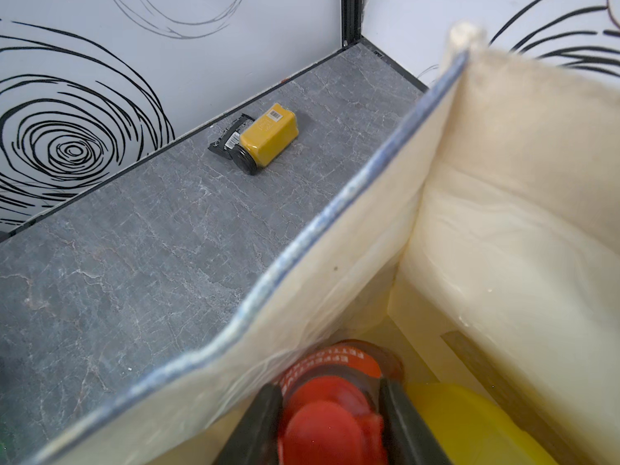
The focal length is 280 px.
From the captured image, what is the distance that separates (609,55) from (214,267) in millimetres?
512

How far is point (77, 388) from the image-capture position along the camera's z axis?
33.2 centimetres

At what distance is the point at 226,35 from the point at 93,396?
0.506m

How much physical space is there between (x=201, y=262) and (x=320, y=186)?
0.190 meters

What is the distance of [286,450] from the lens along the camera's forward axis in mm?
68

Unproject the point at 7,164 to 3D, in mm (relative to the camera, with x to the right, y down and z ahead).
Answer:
(-437, -92, 436)

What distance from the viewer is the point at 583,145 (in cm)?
5.6

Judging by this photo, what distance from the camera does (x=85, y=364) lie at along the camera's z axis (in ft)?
1.122

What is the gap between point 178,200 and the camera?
0.427m

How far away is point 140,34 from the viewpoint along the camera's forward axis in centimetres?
41.2

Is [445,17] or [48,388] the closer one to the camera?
[48,388]

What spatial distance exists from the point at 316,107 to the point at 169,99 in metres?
0.249

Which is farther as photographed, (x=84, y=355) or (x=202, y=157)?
(x=202, y=157)

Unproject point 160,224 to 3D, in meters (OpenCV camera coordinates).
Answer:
(-0.212, -0.010, 0.413)

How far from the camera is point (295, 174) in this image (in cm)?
42.2

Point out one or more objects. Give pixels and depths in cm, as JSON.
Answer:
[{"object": "red-capped bottle", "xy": [327, 436], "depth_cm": 6.7}]

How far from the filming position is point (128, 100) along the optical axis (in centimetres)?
46.2

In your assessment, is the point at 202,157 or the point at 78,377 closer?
the point at 78,377
